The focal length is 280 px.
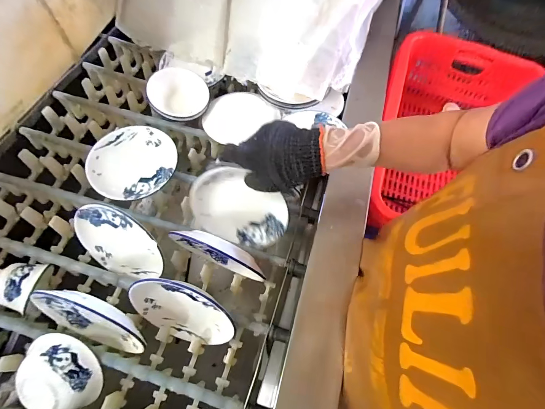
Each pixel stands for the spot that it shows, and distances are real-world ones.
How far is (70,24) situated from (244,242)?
0.550 m

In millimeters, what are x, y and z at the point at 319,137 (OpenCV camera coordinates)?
(56, -80, 335)

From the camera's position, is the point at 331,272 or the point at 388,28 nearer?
the point at 331,272

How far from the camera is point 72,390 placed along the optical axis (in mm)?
357

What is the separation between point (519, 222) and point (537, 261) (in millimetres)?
28

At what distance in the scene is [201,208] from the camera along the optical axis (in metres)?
0.456

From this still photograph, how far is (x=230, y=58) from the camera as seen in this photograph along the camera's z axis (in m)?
0.615

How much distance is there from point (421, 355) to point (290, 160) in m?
0.224

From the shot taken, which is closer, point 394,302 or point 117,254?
point 394,302

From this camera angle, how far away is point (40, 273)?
42.1cm

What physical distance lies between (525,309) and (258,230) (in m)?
0.363

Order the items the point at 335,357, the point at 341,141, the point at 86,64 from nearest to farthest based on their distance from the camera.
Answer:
the point at 341,141
the point at 335,357
the point at 86,64

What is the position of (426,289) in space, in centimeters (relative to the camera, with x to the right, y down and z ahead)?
(11.7, 6.5, 21.3)

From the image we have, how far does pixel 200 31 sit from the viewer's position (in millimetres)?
649

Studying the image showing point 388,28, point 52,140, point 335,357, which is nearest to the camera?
point 335,357

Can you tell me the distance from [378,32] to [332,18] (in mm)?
1242

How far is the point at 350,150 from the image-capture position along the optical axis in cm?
33.6

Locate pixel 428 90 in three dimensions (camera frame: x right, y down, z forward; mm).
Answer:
(441, -322, 795)

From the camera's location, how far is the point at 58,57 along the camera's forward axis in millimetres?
546

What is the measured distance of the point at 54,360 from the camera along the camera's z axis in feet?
1.172

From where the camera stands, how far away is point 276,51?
0.587 m

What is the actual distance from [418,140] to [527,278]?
25.7 cm
